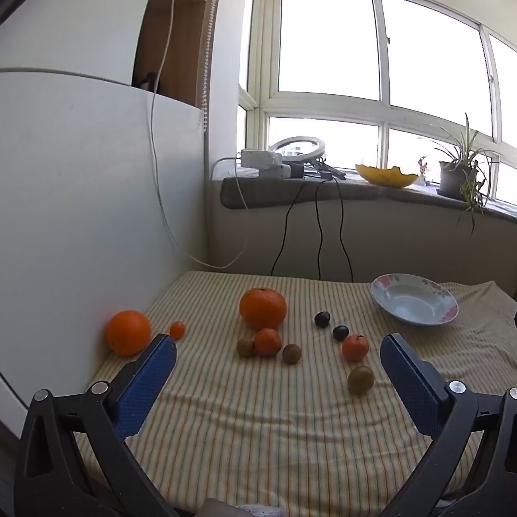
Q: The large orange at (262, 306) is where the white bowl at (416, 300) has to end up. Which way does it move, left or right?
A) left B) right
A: A
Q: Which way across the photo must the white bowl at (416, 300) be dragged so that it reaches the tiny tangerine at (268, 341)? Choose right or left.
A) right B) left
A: B
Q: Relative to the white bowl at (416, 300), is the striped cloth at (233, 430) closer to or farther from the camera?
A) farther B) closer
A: B
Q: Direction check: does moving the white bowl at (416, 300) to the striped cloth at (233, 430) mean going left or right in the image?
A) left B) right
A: A
